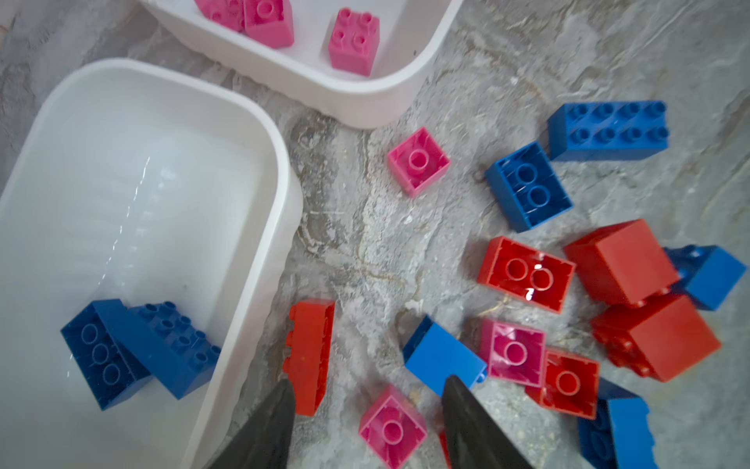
Where would the blue square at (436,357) be in the camera's coordinate system (x right, y down, z forward)? Give x, y, z in centimeters. -> (4.2, 6.6, 16.0)
